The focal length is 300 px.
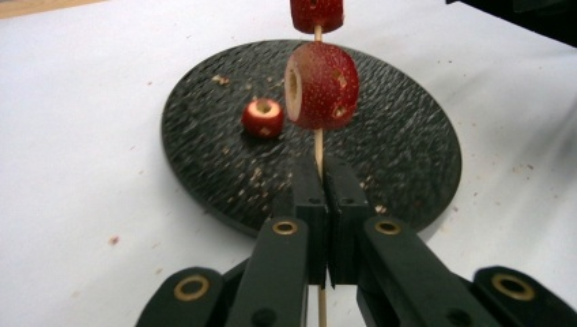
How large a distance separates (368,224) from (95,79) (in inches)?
10.59

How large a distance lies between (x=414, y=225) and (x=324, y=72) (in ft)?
0.386

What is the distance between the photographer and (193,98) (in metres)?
0.216

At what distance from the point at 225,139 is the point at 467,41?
13.66 inches

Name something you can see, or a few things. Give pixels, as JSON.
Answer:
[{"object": "thin wooden skewer", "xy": [317, 146]}]

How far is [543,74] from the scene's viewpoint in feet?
1.098

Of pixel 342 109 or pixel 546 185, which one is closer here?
pixel 342 109

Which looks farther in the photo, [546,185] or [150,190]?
[546,185]

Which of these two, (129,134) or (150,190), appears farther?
(129,134)

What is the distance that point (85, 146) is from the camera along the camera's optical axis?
201 millimetres

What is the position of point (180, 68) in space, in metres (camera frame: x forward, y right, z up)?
(0.270, -0.100, 0.087)

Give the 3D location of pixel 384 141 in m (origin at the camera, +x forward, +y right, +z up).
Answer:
(0.220, 0.071, 0.017)

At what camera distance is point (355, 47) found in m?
0.333

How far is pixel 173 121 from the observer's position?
0.195m

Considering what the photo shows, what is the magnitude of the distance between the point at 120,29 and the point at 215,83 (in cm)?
15.4

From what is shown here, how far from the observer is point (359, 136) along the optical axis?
0.729 feet

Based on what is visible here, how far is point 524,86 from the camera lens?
12.34 inches

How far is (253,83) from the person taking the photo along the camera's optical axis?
24.6cm
